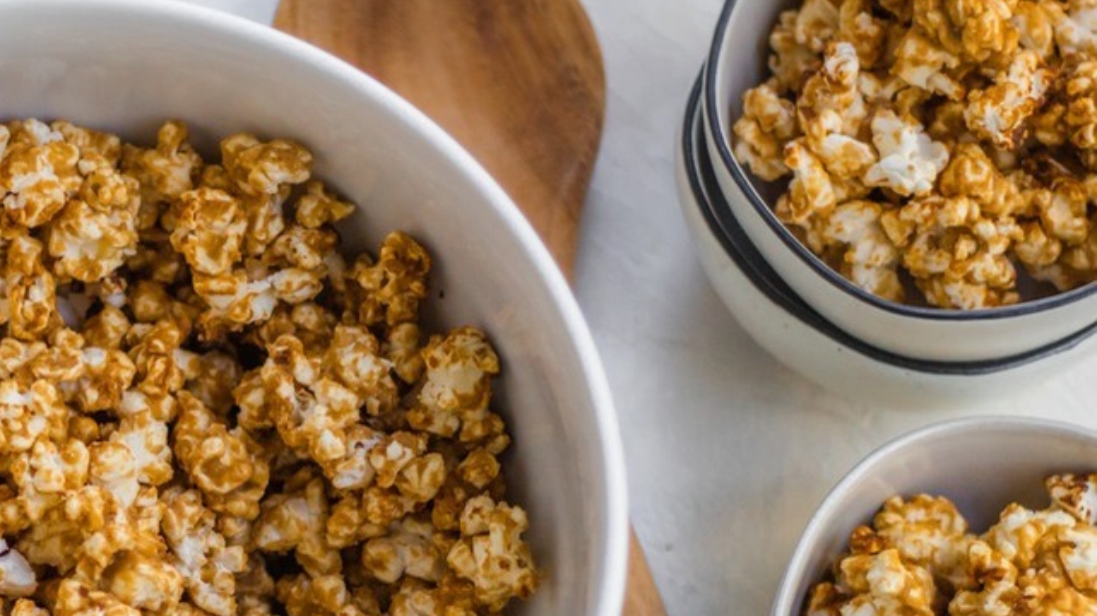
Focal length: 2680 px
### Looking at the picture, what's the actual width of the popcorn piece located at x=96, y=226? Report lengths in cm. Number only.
2.0

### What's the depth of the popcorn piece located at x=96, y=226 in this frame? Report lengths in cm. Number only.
64.4

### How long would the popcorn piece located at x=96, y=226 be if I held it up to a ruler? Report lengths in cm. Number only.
2.8

